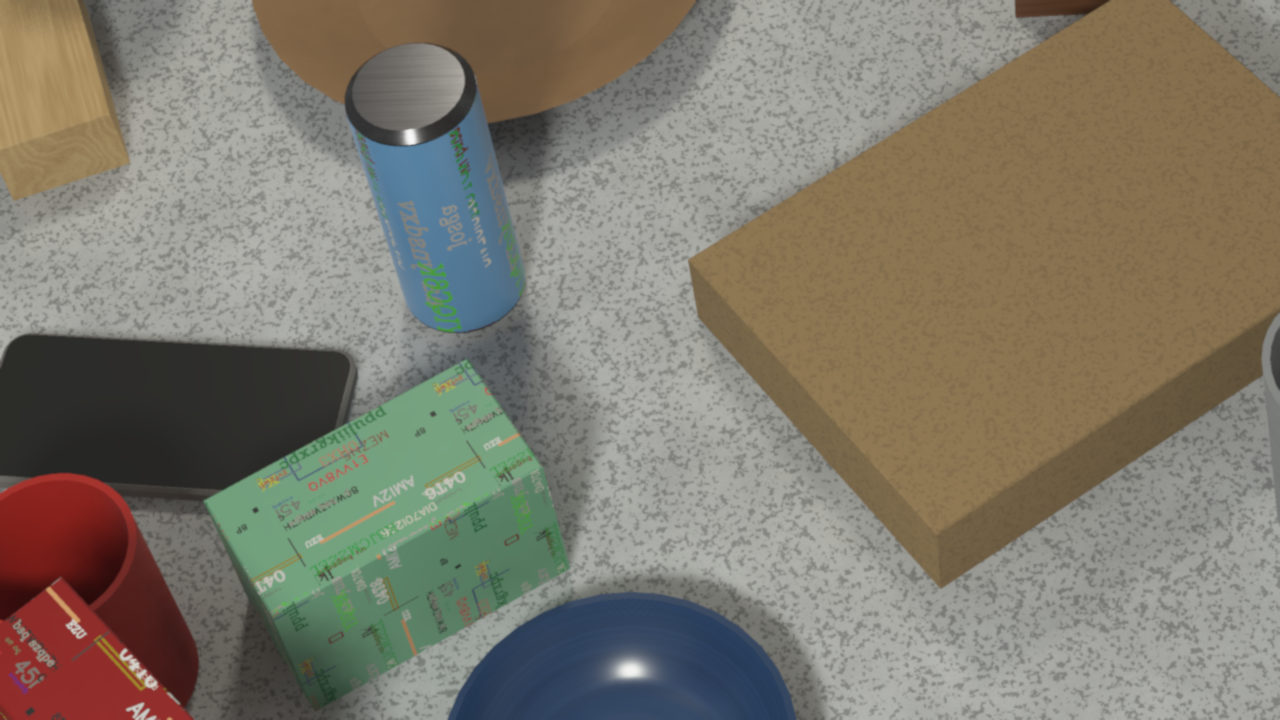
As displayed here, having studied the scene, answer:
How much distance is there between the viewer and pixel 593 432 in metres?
1.190

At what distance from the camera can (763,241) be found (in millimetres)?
1184

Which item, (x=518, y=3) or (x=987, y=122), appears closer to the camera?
(x=987, y=122)

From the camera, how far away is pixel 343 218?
4.175 feet

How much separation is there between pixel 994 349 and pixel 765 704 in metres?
0.172

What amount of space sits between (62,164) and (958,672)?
0.474 m

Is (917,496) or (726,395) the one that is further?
(726,395)

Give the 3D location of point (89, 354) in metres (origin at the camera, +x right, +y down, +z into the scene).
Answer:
(-0.236, -0.002, 1.235)

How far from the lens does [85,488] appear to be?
1.093 m

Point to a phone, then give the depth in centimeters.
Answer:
(163, 410), 121.3 centimeters

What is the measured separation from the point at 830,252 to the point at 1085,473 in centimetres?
13.9

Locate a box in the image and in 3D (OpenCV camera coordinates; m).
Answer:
[391,533], at (-0.093, 0.065, 1.082)

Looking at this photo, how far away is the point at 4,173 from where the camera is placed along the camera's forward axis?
128.6 centimetres

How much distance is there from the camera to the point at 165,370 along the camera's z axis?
1.225m

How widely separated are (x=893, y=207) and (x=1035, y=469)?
5.54 inches

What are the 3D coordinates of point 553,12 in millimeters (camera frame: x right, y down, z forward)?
(-40, -160, 1323)

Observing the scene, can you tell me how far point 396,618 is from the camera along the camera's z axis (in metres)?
1.112

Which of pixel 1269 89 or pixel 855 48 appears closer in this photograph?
pixel 1269 89

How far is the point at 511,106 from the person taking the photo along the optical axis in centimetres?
127.1
